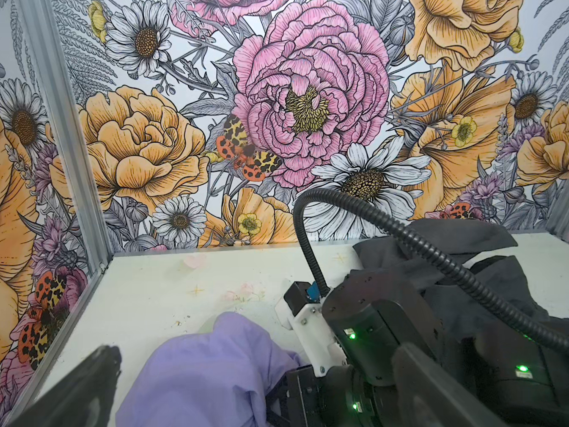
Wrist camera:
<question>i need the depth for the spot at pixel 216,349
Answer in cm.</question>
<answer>34.3 centimeters</answer>
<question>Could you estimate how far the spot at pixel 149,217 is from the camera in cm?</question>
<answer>65.5 centimeters</answer>
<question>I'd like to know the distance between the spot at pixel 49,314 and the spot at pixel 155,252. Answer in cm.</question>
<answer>23.5 centimeters</answer>
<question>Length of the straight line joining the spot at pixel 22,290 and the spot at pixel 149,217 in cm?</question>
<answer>27.5 centimeters</answer>
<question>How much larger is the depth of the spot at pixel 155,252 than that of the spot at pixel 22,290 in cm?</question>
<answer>25.7 centimeters</answer>
